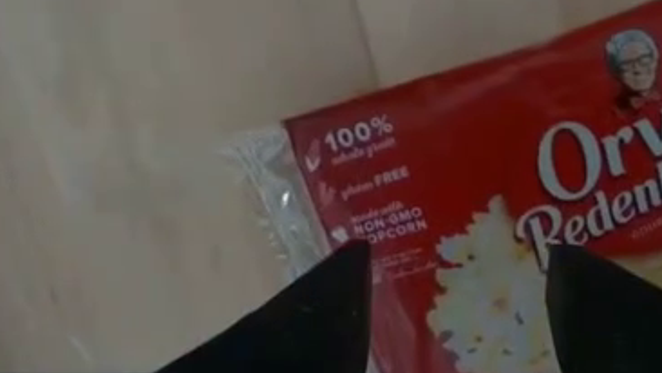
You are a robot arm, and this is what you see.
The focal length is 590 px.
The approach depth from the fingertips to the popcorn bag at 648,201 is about 34 mm.
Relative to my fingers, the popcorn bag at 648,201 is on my right.
